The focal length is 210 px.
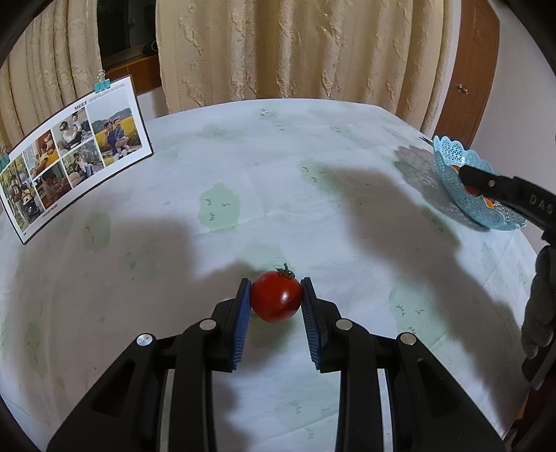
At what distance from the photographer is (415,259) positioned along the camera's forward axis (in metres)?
0.174

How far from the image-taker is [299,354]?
125mm

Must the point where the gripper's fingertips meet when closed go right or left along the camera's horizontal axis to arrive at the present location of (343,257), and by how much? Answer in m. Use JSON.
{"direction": "right", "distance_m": 0.058}

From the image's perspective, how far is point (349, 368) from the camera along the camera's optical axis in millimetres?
55

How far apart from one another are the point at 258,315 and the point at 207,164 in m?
0.214

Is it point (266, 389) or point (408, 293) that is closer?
point (266, 389)

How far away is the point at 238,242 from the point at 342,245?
0.302ft

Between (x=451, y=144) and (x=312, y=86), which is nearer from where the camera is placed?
(x=451, y=144)

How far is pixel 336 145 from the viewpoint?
0.306m

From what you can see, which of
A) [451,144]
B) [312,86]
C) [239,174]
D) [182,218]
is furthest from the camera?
[312,86]

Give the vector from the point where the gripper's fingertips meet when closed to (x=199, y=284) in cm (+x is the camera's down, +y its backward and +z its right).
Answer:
(0.8, -2.5, -5.9)

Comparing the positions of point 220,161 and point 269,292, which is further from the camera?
point 220,161

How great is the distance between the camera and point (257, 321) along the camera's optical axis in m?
0.140

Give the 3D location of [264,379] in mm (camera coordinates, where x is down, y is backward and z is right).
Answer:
(96, -113, -7)

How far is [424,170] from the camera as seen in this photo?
0.936ft

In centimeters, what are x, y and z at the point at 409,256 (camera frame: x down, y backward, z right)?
(2.6, -17.7, 13.0)

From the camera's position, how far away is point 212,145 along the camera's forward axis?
0.295 metres

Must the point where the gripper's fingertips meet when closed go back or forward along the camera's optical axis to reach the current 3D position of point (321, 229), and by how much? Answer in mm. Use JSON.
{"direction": "forward", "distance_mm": 65}

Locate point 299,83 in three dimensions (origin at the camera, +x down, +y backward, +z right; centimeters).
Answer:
(-50.1, -60.9, 8.0)

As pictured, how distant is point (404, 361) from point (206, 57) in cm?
68.2

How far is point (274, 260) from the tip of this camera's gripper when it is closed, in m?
0.043

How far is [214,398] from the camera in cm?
10.1

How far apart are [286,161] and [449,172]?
0.223 metres

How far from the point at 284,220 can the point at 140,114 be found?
28.1 cm

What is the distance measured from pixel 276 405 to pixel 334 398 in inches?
1.50

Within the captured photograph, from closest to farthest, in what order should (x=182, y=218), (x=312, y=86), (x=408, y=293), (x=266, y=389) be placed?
(x=266, y=389), (x=408, y=293), (x=182, y=218), (x=312, y=86)

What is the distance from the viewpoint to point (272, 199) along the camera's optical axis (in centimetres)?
22.0
